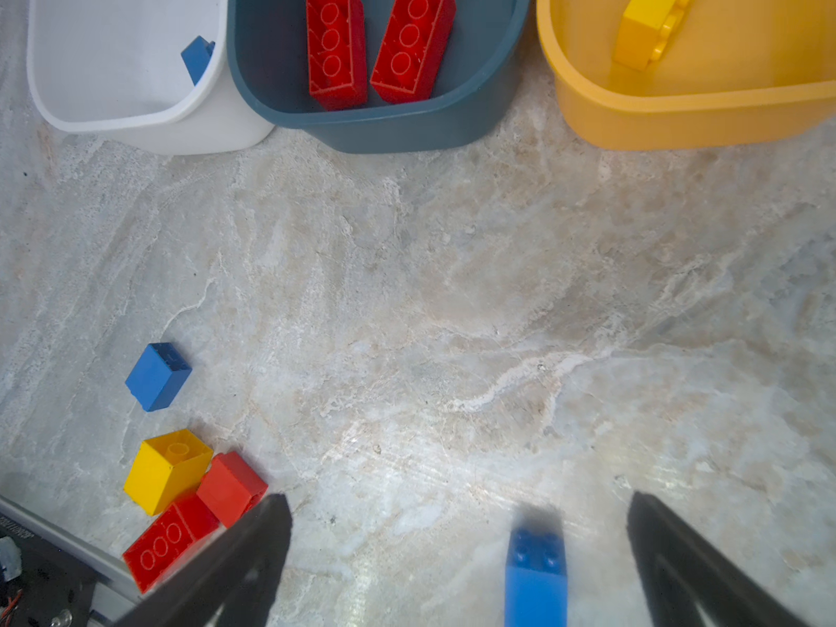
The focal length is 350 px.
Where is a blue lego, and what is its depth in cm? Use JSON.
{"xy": [160, 373], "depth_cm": 26.4}
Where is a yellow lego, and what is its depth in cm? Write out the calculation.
Location: (174, 455)
Edges: (141, 444), (189, 490)
Size in pixels = sqrt((189 - 141)^2 + (490 - 444)^2) = 66 px
Physical size: about 4.5 cm
Depth = focal length * physical size / size in pixels = 350 * 4.5 / 66 = 23.9 cm
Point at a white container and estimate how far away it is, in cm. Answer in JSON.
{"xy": [111, 83], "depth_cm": 27.1}
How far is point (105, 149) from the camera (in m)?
0.304
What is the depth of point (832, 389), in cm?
17.9
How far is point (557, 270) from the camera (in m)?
0.212
